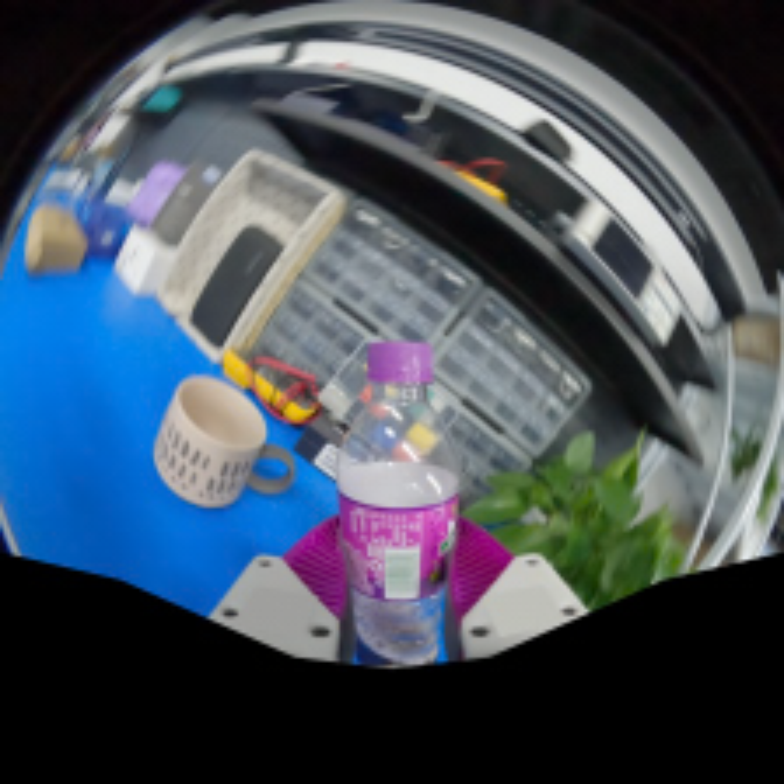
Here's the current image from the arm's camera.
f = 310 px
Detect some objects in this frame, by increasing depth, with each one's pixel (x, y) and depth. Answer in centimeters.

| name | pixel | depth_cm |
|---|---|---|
| beige mug | [211, 435] | 28.8 |
| clear plastic organizer box | [404, 285] | 50.0 |
| clear plastic organizer box | [498, 362] | 50.6 |
| clear plastic organizer box | [313, 334] | 53.4 |

